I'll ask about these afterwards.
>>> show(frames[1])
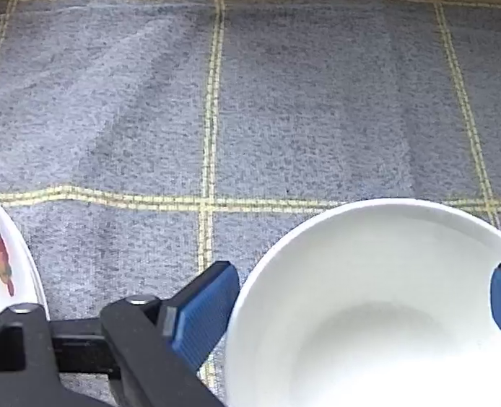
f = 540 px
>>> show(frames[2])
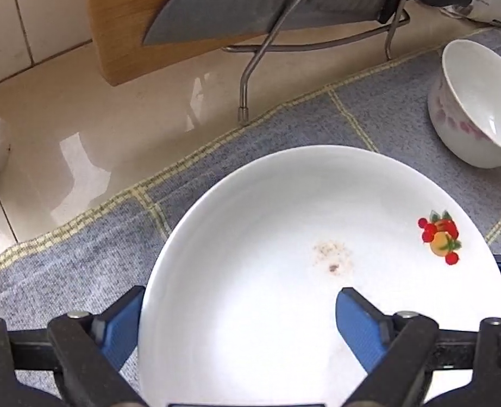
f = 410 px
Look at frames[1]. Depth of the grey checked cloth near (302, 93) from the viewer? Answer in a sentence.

The depth is 30.3 cm.

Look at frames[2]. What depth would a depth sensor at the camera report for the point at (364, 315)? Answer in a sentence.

The depth is 11.9 cm.

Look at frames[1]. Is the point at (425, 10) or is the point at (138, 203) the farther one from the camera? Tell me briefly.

Farther: the point at (425, 10)

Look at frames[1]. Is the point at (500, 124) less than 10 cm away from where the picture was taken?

no

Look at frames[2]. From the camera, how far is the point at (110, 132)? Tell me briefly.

About 23.4 cm from the camera.

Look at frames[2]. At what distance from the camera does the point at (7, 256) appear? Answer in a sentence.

I'd estimate 18.7 cm.

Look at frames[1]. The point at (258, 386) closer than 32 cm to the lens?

yes

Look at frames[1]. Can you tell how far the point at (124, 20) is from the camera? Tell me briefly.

Roughly 31.9 cm.

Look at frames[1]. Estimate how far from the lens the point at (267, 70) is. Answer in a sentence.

I'd estimate 31.0 cm.

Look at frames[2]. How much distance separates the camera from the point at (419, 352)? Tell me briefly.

About 8.3 cm from the camera.

